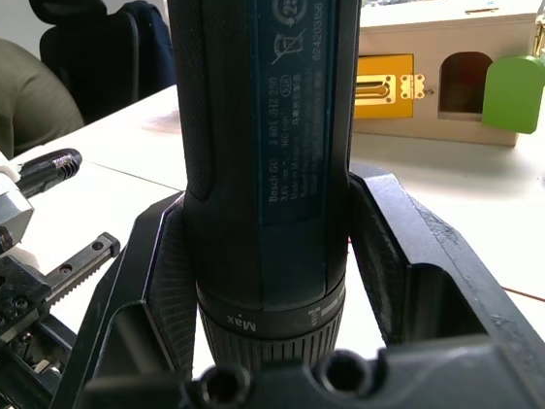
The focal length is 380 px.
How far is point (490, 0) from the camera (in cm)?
31.8
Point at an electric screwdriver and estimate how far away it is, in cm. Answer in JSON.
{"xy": [266, 13], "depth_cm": 5.9}
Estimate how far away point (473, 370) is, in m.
0.04
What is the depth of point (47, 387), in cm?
12.8
